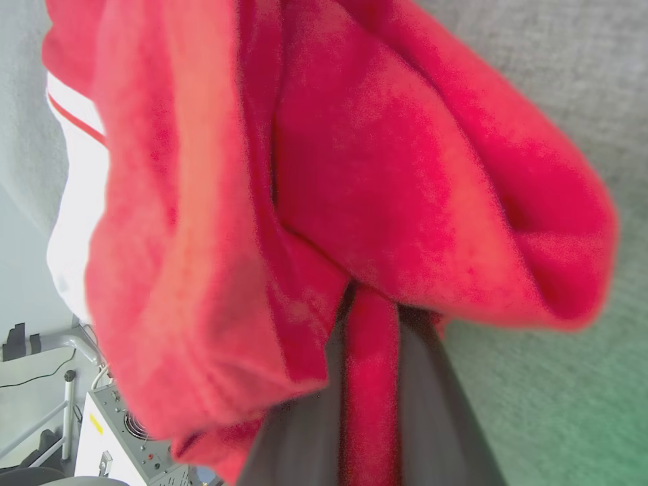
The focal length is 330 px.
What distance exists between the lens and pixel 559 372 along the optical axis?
0.062 m

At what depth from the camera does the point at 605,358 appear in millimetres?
56

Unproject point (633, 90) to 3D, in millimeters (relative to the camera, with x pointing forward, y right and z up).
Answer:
(47, 51, 25)

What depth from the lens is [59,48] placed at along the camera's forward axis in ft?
0.380

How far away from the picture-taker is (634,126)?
48 mm

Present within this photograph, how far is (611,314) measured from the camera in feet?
0.177

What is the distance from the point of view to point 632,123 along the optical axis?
0.156 ft

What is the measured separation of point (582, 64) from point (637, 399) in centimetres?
6.2

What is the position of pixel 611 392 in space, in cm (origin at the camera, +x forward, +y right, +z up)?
(5.6, 5.5, -2.9)

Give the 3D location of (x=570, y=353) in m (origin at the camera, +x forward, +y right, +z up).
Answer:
(0.060, 0.049, -0.022)

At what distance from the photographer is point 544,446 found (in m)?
0.066

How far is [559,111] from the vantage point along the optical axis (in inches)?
2.10

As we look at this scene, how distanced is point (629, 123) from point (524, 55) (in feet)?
0.070

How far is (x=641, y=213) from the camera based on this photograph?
0.049m
